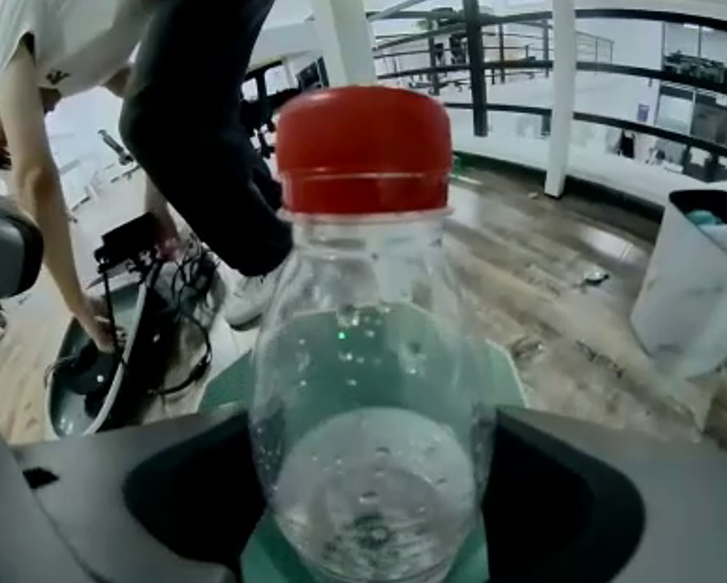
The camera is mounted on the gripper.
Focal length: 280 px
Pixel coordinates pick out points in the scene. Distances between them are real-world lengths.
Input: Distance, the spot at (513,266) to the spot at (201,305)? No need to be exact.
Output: About 811 millimetres.
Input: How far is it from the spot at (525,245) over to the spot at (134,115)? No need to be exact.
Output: Close to 851 millimetres.
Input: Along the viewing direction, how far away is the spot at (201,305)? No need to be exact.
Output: Around 740 millimetres.
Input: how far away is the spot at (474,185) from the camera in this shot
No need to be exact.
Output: Its depth is about 930 millimetres.
